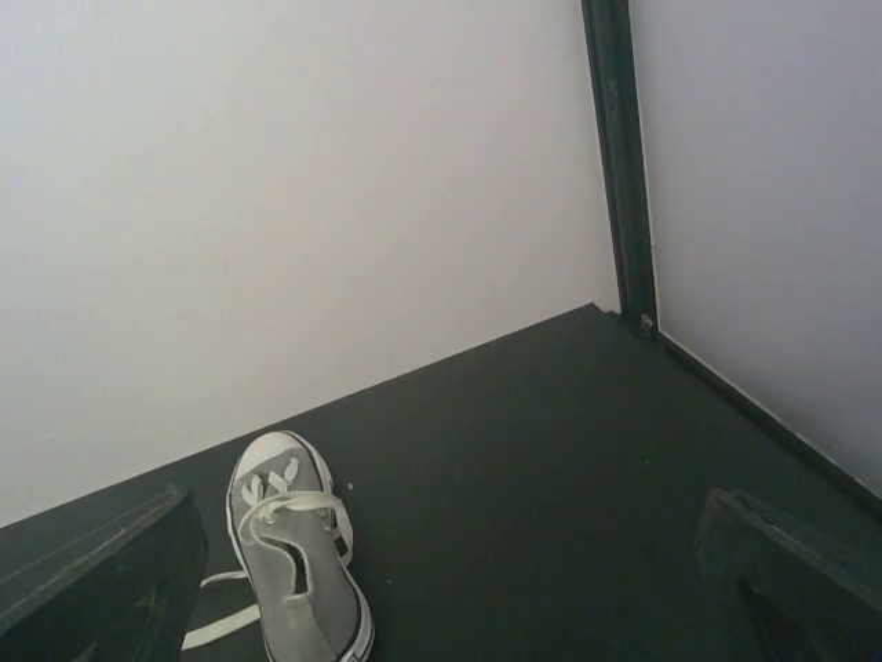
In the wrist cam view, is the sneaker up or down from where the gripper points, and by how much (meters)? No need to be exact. 0.20 down
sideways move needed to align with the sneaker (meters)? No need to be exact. 0.10 left
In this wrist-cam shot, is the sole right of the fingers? No.
